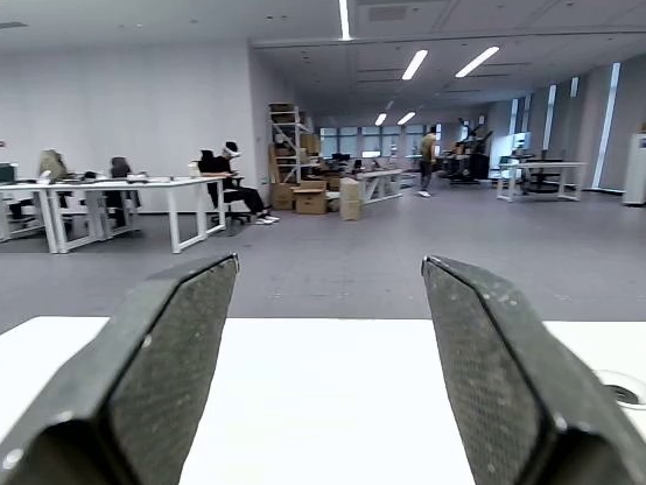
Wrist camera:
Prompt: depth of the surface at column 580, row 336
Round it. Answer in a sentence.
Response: The camera is separated from the surface at column 580, row 336 by 39 cm.

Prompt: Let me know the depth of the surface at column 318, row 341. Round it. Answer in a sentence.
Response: By my estimate, the surface at column 318, row 341 is 41 cm from the camera.

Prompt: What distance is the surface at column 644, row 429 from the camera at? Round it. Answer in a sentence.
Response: The distance between the lens and the surface at column 644, row 429 is 26 cm.

